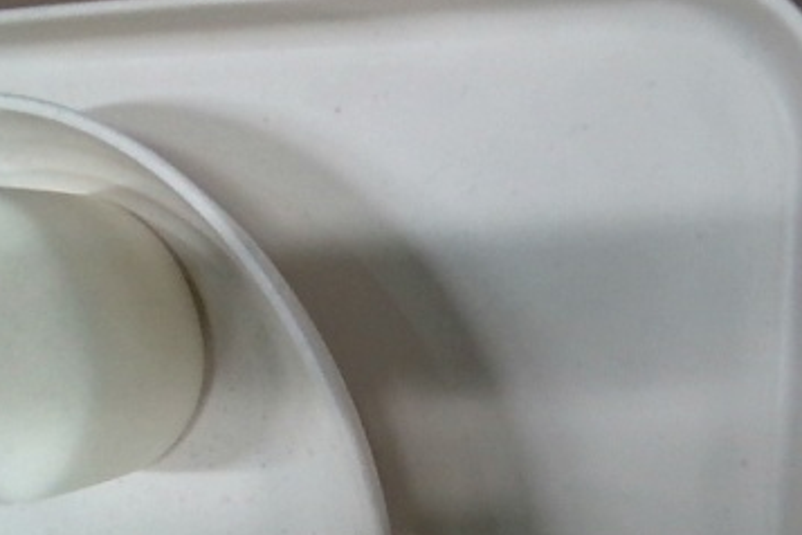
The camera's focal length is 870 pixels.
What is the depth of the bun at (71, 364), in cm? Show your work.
Real size: about 5.7 cm
Edges: (1, 190), (116, 476)
Size in pixels = sqrt((116 - 1)^2 + (476 - 190)^2) = 308 px
Depth = focal length * real size / size in pixels = 870 * 5.7 / 308 = 16.1 cm
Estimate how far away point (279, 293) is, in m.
0.151
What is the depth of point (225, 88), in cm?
18.3
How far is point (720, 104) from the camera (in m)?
0.143
